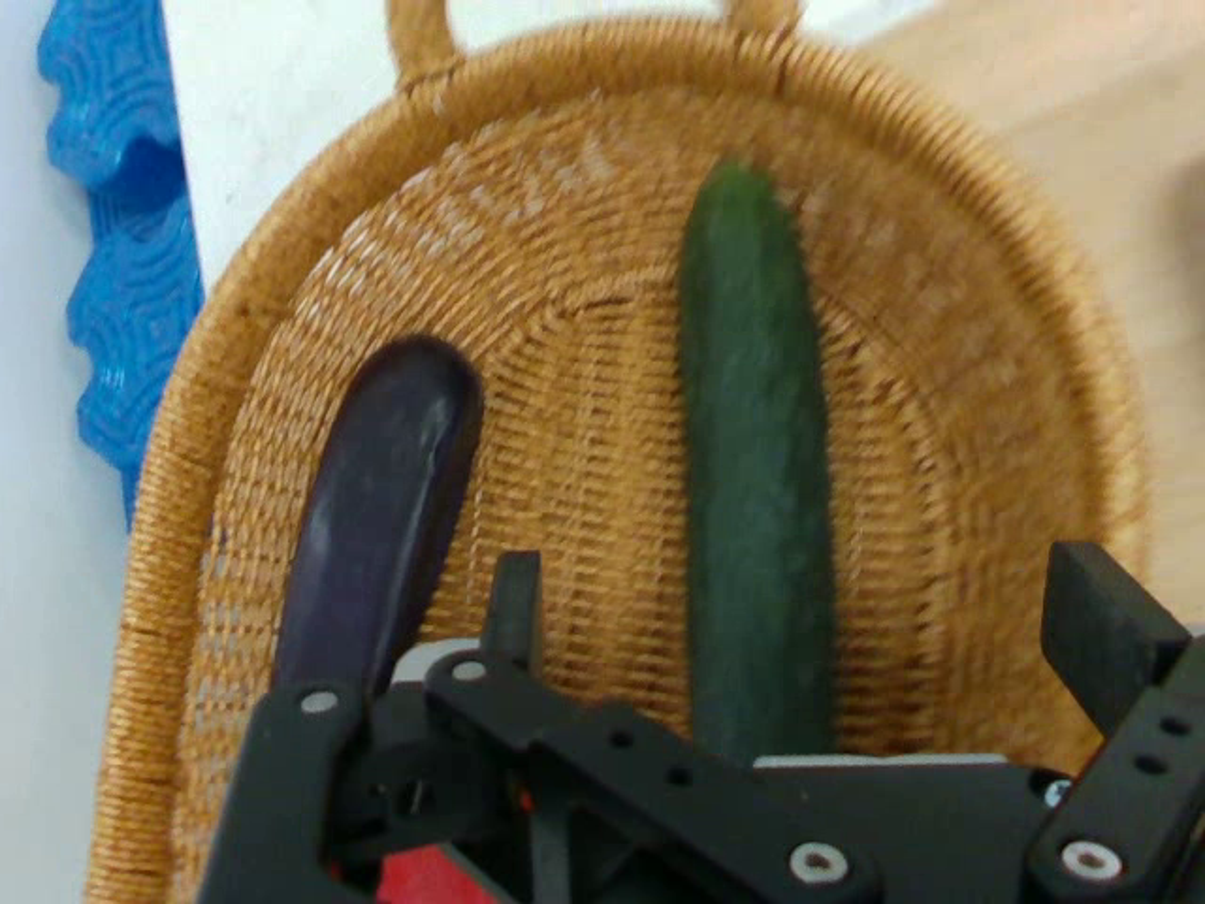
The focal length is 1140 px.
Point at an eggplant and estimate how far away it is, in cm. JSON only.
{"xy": [377, 511], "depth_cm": 32.3}
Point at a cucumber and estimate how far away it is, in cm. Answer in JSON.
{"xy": [754, 473], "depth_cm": 27.9}
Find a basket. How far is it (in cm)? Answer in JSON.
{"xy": [978, 434], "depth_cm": 29.5}
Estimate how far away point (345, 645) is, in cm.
31.8
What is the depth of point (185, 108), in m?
0.463
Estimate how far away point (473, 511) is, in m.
0.352
